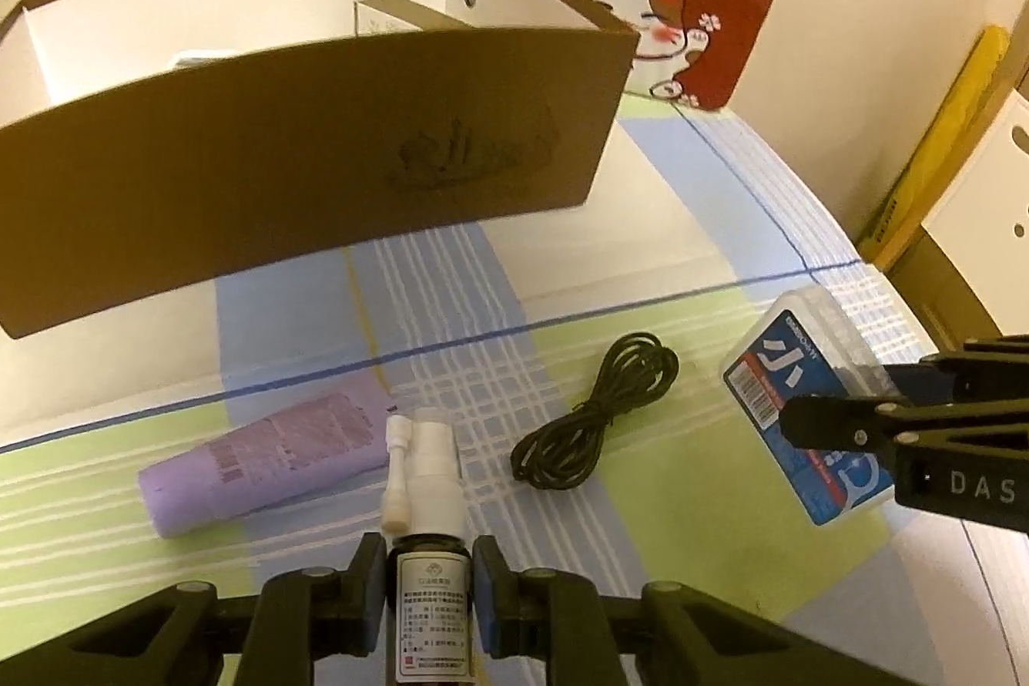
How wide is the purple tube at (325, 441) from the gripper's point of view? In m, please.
0.032 meters.

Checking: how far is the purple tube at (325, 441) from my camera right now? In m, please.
0.219 meters.

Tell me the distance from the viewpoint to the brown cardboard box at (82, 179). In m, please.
0.192 meters.

